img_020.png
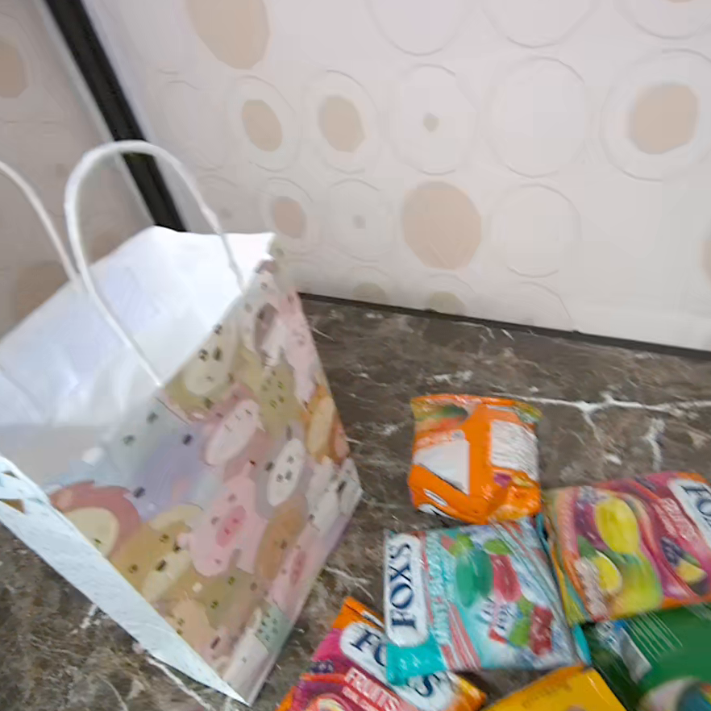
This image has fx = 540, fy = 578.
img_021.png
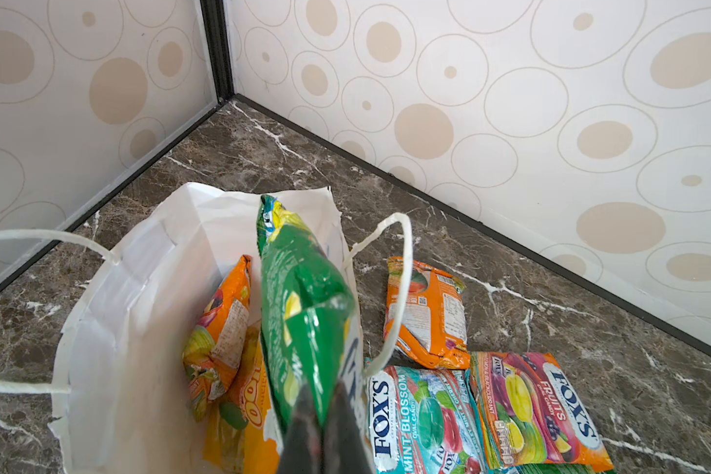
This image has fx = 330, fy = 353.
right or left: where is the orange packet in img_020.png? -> Right
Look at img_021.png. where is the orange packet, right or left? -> Left
